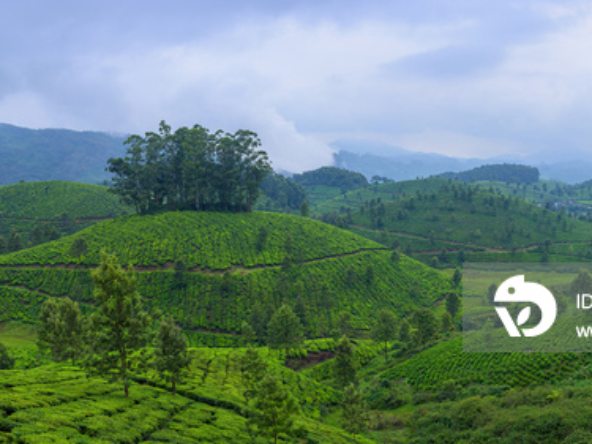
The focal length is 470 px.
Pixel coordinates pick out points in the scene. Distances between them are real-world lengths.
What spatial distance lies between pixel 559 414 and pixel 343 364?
98.1ft

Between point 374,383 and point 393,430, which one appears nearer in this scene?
point 393,430

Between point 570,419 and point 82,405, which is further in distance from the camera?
point 570,419

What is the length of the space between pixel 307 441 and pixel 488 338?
1834 inches

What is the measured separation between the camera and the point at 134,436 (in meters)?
31.5

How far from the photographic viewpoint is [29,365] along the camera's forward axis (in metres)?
68.3

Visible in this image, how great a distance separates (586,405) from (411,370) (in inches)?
1334

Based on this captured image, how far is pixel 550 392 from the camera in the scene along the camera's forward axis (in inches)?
2115

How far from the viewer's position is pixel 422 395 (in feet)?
224

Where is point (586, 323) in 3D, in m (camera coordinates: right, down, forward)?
(39.52, 14.25, 74.56)

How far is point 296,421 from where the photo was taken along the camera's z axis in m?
51.2

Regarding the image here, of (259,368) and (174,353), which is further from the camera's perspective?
(259,368)

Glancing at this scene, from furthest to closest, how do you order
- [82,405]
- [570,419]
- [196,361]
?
[196,361] > [570,419] > [82,405]

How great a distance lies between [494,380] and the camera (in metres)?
67.6

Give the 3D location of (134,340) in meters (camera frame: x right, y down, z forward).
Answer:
(-14.58, 10.75, 40.81)

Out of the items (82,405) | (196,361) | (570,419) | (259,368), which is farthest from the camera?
(196,361)

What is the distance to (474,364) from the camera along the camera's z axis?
238ft

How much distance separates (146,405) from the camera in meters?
40.8

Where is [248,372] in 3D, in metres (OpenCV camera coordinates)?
(-6.58, 19.91, 62.42)

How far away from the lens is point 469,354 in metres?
76.3

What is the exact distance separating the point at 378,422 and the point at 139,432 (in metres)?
38.0

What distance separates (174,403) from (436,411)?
30394mm

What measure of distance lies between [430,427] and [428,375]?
21.8 metres
